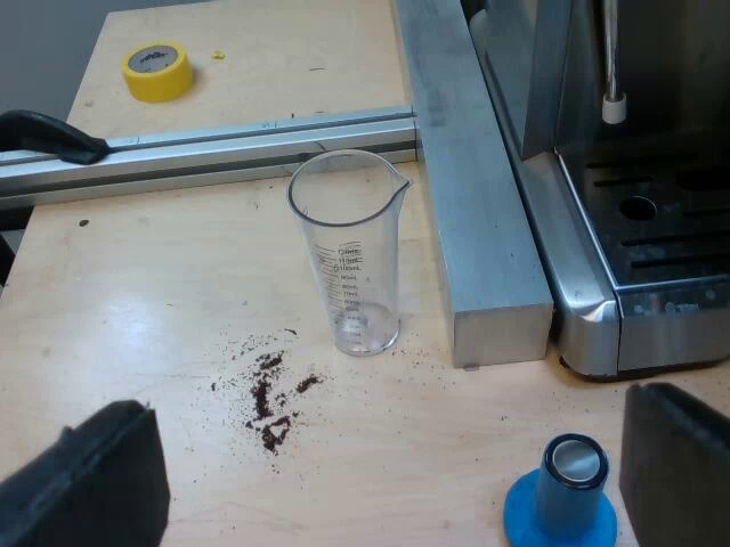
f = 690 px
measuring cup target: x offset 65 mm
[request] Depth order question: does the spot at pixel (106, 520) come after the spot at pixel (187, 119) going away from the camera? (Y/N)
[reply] N
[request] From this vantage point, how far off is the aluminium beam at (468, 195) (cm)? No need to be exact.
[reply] 41 centimeters
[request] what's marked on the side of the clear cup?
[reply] a printed measuring scale
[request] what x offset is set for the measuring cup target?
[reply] The x offset is set to 65 mm.
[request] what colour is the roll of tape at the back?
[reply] yellow
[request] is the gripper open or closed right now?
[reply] It's open, with the two dark fingers well apart.
